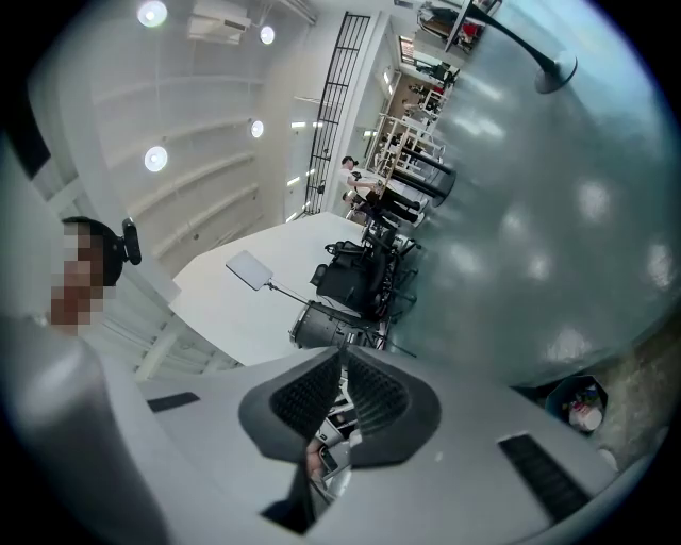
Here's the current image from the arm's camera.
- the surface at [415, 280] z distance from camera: 182.8 cm.
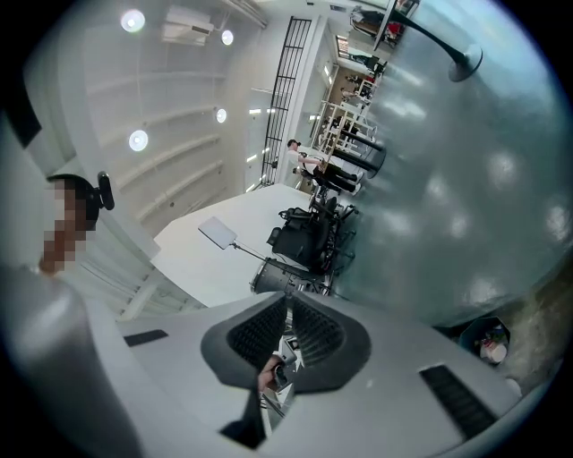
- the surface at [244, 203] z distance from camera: 385.6 cm.
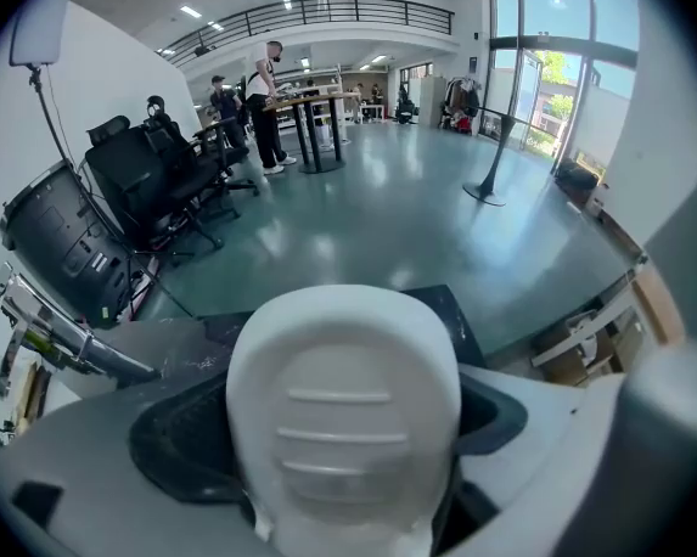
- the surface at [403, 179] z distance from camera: 171.2 cm.
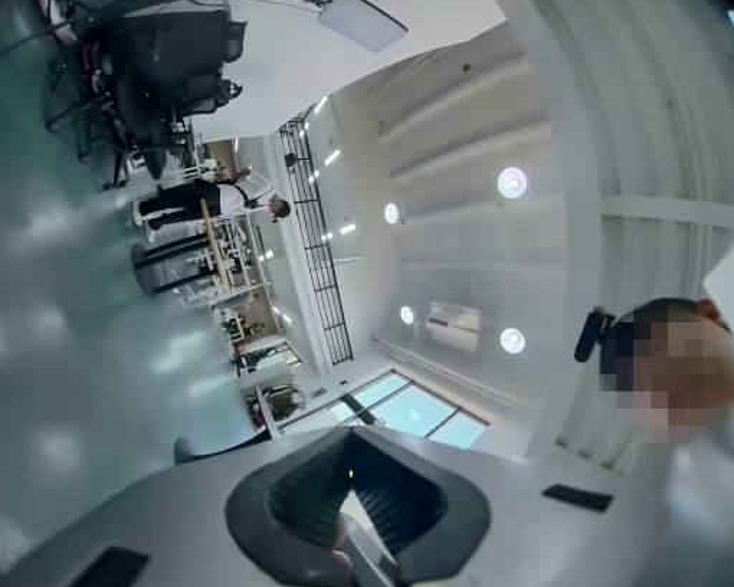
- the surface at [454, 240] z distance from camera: 600.3 cm.
